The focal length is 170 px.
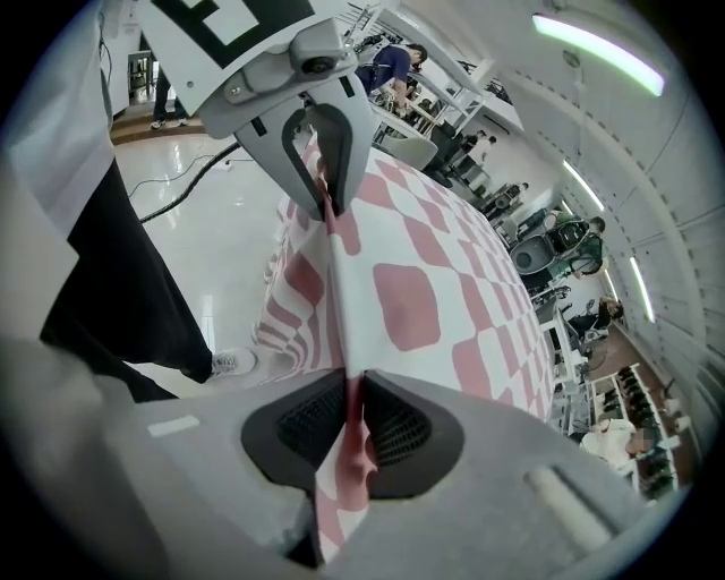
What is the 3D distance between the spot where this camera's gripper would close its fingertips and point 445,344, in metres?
0.09

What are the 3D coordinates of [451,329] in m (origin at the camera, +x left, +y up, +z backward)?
(-0.088, -0.043, -0.150)

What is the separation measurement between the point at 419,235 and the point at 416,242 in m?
0.02

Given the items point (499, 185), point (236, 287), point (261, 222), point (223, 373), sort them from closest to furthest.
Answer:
point (223, 373) < point (236, 287) < point (261, 222) < point (499, 185)

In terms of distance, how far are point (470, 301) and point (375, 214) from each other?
159mm

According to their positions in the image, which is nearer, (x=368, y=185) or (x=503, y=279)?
(x=368, y=185)

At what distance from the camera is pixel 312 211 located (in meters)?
0.14

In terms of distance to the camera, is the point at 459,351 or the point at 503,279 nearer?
the point at 459,351

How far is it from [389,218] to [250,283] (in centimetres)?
90.7

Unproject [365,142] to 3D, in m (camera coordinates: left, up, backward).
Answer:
(-0.004, 0.119, -0.118)

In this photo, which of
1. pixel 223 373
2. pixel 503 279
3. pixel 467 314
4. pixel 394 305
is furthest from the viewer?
pixel 223 373

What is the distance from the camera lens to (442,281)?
0.17 meters

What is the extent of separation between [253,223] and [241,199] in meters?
0.26

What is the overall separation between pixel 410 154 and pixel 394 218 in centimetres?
135.2

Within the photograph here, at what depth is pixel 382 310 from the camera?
0.431 ft

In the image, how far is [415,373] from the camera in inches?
4.81

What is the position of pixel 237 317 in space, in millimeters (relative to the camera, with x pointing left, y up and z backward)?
(629, -169, -752)

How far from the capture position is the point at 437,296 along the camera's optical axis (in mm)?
159

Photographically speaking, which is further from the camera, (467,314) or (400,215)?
(400,215)

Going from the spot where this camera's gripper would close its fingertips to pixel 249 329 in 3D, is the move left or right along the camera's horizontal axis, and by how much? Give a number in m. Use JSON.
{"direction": "left", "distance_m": 0.550}

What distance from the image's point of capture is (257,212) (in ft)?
3.41

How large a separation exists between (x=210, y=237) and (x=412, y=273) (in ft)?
3.97

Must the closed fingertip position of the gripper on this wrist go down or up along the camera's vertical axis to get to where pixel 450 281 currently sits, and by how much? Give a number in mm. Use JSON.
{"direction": "up", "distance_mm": 57}

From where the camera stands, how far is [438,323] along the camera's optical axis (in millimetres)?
147

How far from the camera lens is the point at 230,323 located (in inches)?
28.55

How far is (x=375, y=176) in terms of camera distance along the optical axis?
0.853 feet

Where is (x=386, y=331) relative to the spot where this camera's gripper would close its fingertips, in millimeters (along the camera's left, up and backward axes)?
(-27, 17, -20)
